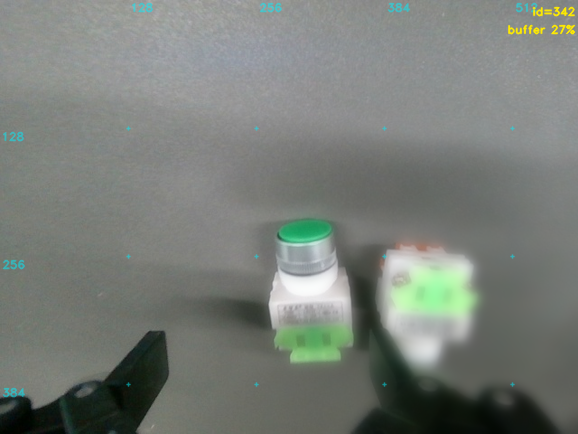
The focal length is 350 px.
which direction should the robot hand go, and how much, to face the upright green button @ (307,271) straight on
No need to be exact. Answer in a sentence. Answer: In the plane normal to the approach direction, the tool must move to align with the upright green button @ (307,271) by 2 cm right and 4 cm up.
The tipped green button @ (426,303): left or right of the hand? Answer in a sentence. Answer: Relative to my fingers, the tipped green button @ (426,303) is on my right.
